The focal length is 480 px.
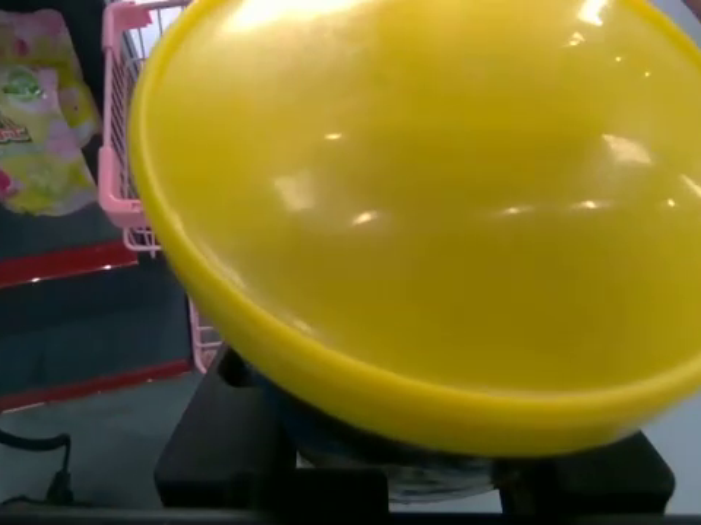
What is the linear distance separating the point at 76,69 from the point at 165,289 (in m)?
0.518

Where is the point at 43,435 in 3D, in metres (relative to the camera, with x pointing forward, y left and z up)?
(0.975, 0.635, -0.357)

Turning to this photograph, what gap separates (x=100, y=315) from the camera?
98.8 cm

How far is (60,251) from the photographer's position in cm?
63.7

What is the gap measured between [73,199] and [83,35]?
0.211 m

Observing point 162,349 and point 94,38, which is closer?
point 94,38

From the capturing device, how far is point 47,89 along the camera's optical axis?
525 millimetres

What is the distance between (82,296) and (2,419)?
294 mm

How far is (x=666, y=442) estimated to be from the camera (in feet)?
3.681

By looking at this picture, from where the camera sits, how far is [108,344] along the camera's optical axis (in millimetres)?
968

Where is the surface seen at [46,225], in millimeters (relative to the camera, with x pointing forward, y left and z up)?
(645, 416, 51)

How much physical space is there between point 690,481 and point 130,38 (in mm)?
1366

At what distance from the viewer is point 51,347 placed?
3.126ft

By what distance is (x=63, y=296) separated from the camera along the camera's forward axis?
0.992 meters

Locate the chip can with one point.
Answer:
(466, 190)

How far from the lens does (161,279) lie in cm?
103.3

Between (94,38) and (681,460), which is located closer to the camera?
(94,38)
